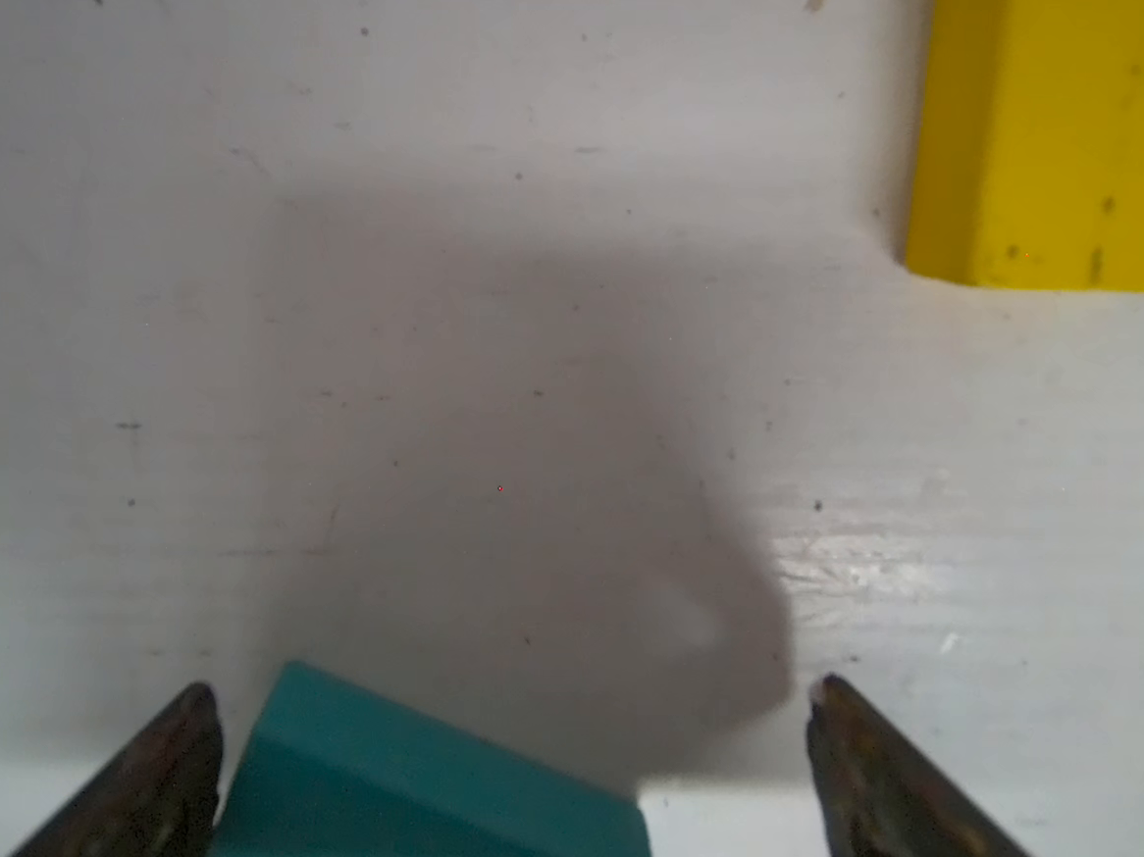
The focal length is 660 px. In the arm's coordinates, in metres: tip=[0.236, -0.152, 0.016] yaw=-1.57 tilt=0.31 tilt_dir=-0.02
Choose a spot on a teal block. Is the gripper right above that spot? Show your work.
Teal block: at (426, 807)
Where the gripper would land: (507, 676)
Gap right in the picture ≈ -0.011 m
Gap up in the picture ≈ -0.009 m
Picture right, in the arm's axes = (cos(yaw), sin(yaw)) = (cos(-1.57), sin(-1.57)) = (0.001, -1.000)
Picture up, in the arm's axes = (-sin(yaw), cos(yaw)) = (1.000, 0.001)
Move = gap right × picture right + gap up × picture up = -0.011 × (0.001, -1.000) + (-0.009) × (1.000, 0.001) = (-0.009, 0.011) m
Target = tip + move = (0.236, -0.152) + (-0.009, 0.011) = (0.227, -0.141) m
Distance to move = √((-0.009)² + 0.011²) = 0.014 m
Lined up (within 0.02 m)? 0.014 < 0.02, so yes
